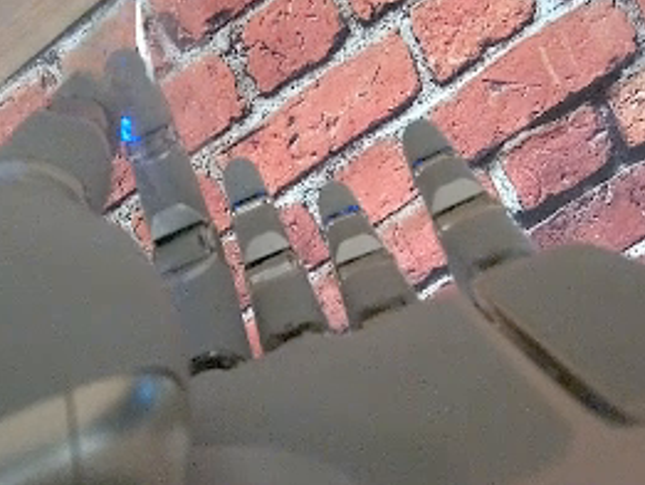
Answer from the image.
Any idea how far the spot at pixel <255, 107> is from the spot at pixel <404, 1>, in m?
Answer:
Around 0.143 m
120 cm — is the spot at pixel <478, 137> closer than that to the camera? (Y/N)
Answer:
Y
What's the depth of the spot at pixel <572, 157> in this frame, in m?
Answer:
Around 0.500 m
